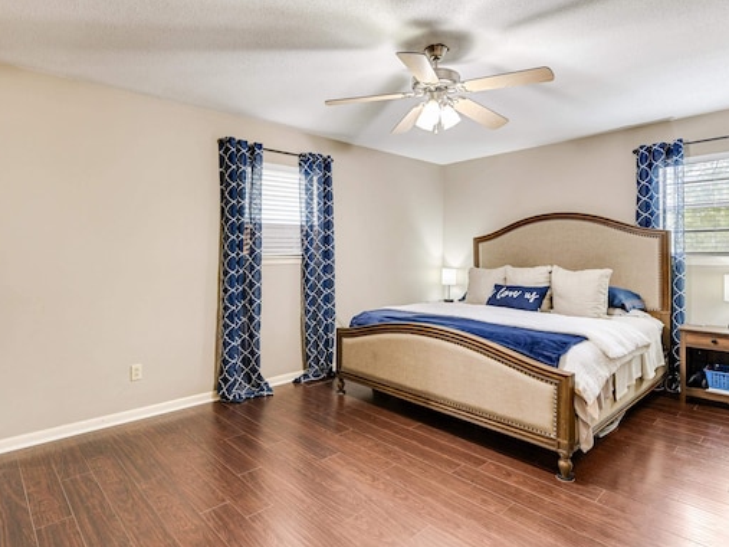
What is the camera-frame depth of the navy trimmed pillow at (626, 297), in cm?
386.5
